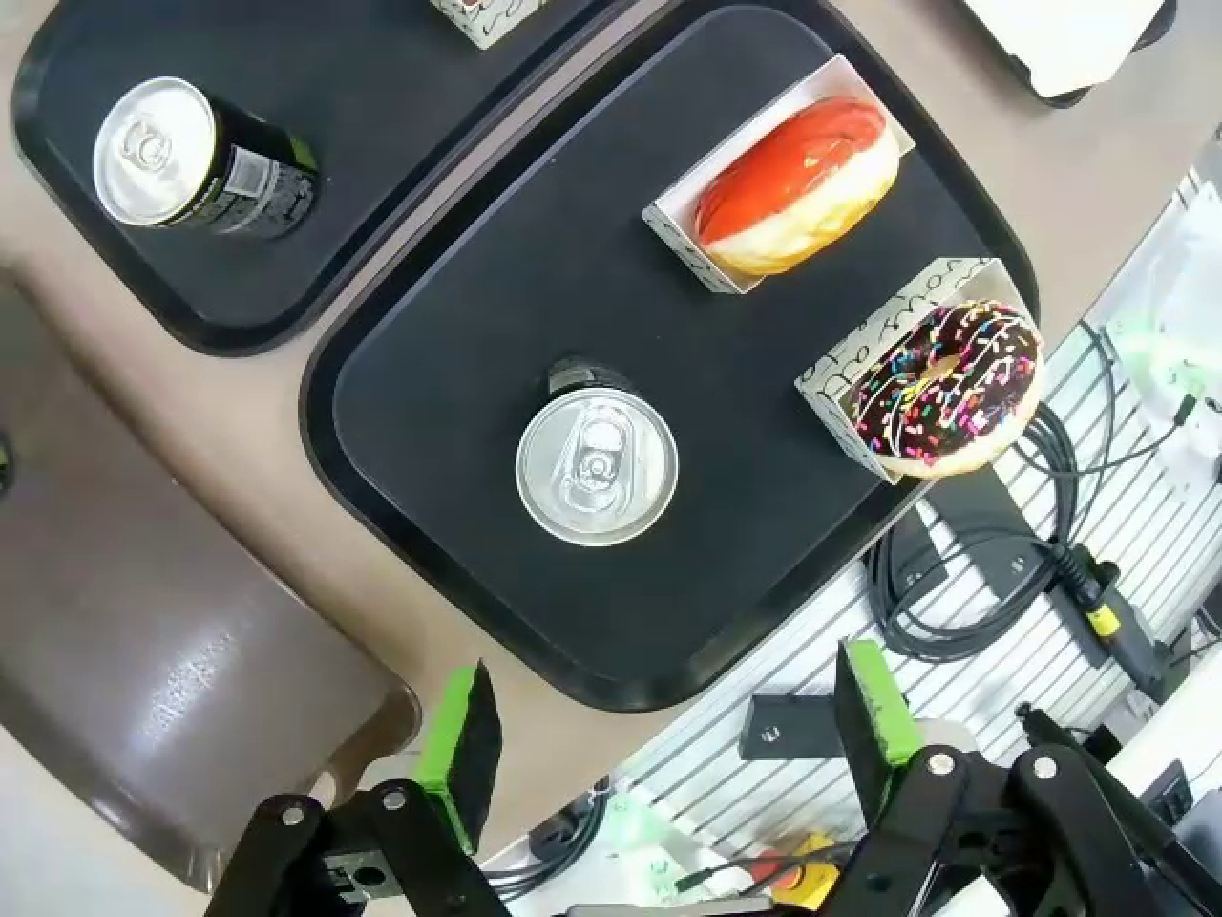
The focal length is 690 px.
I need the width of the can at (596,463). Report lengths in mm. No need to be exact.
51 mm
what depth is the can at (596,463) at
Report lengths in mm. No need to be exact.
216 mm
